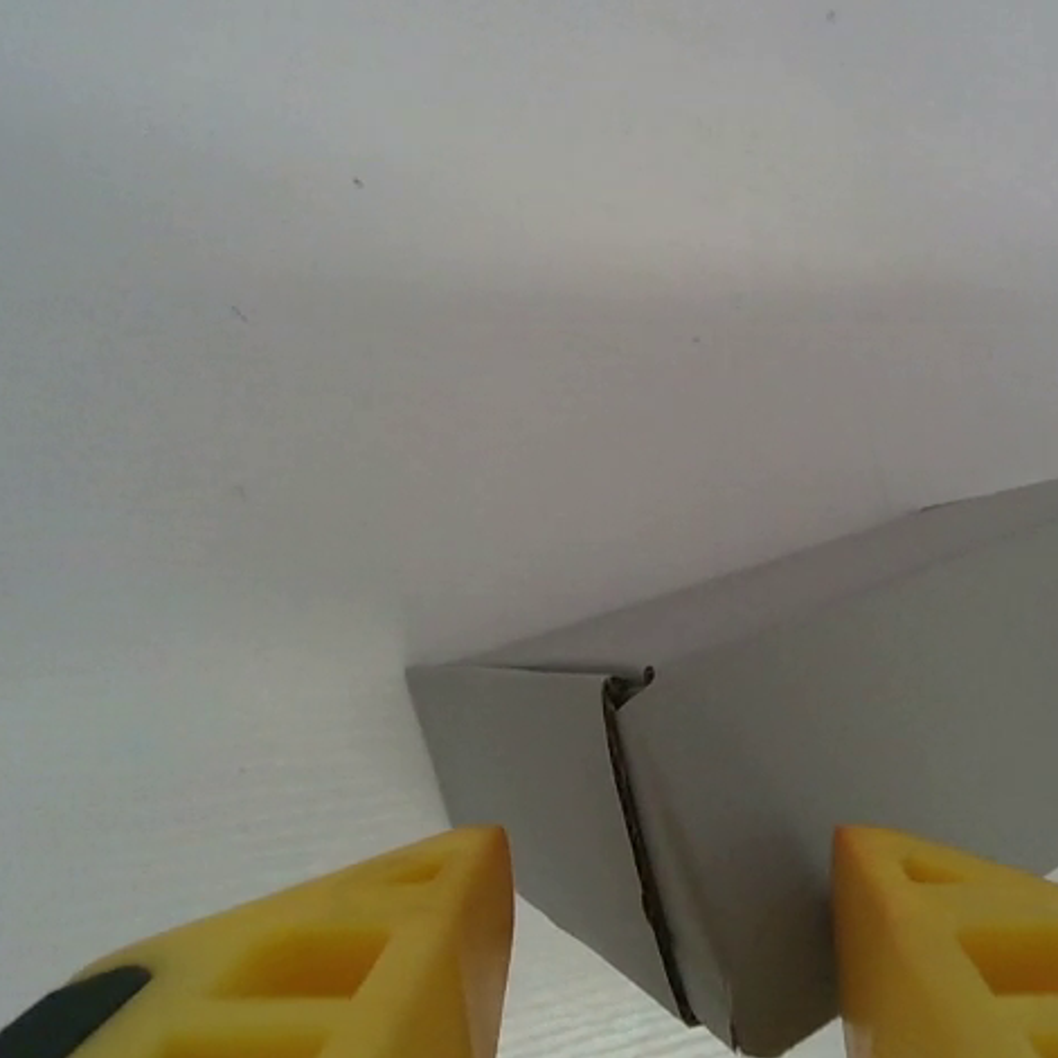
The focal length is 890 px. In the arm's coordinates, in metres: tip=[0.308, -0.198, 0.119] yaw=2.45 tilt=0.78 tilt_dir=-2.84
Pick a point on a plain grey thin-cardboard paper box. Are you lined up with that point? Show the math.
Plain grey thin-cardboard paper box: at (689, 800)
Going straight down, the gripper lands at: (683, 867)
Error right in the image ~ 0.001 m
Error up in the image ~ 0.007 m
Image right, in the arm's axes = (cos(yaw), sin(yaw)) = (cos(2.45), sin(2.45)) = (-0.770, 0.638)
Image up, in the arm's axes = (-sin(yaw), cos(yaw)) = (-0.638, -0.770)
Move = error right * image right + error up * image up = 0.001 * (-0.770, 0.638) + 0.007 * (-0.638, -0.770) = (-0.005, -0.005) m
Target = tip + move = (0.308, -0.198) + (-0.005, -0.005) = (0.303, -0.203) m
Distance to move = sqrt((-0.005)**2 + (-0.005)**2) = 0.007 m
Lined up (within 0.02 m)? 0.007 < 0.02, so yes
